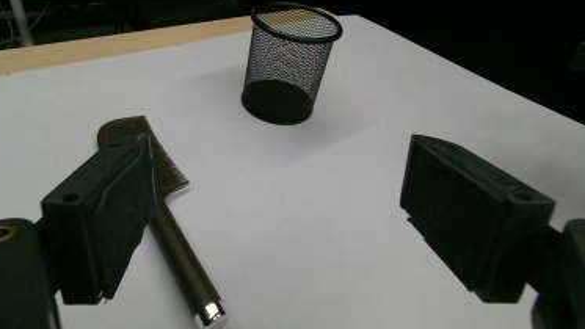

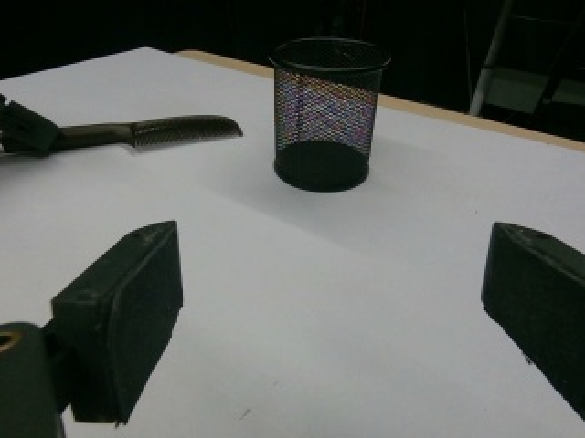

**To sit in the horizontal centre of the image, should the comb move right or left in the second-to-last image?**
right

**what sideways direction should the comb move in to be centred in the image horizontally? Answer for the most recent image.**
right

